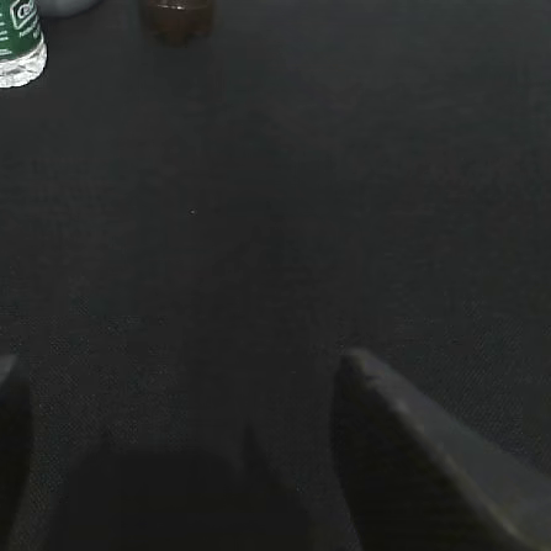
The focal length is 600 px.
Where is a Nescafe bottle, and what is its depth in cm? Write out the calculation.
Position in the image: (175, 21)
Edge pixels: (144, 22), (212, 22)
Span in the image = 212 - 144 = 68 px
Real span: about 4.8 cm
Depth = focal length * real span / span in the image = 600 * 4.8 / 68 = 42.4 cm
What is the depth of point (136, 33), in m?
0.427
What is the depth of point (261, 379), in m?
0.261
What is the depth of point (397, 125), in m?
0.353
